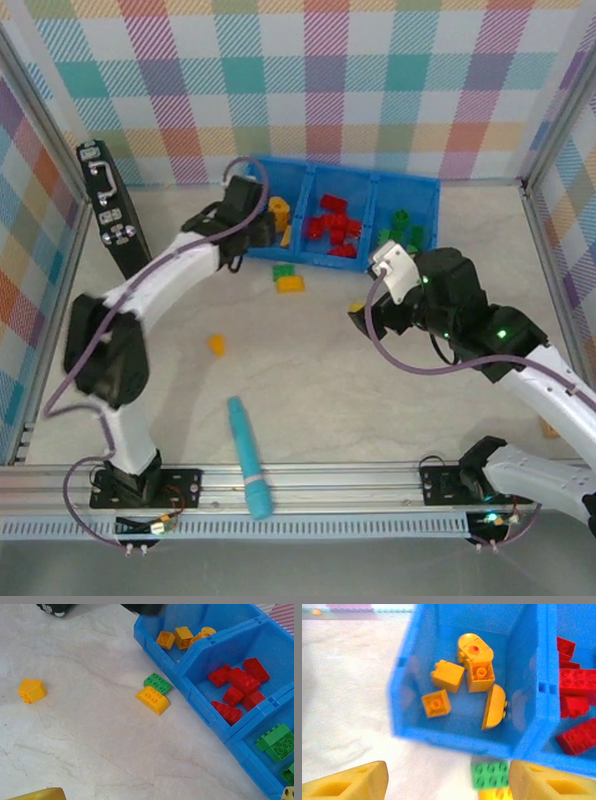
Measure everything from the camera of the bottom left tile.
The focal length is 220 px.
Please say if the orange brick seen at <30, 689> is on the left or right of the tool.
Left
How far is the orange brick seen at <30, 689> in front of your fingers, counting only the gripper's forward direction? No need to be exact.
29 cm
